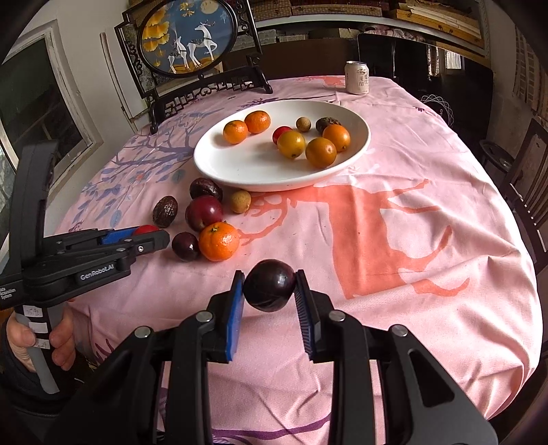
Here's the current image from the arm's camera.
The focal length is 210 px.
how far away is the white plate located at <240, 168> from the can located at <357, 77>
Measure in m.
About 0.407 m.
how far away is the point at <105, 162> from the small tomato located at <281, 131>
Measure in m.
About 1.387 m.
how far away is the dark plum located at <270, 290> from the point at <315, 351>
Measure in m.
About 0.046 m.
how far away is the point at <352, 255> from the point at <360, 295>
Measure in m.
About 0.037 m.
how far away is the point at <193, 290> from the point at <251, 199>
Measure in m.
About 0.119 m.
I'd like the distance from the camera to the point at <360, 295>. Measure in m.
About 0.148 m.
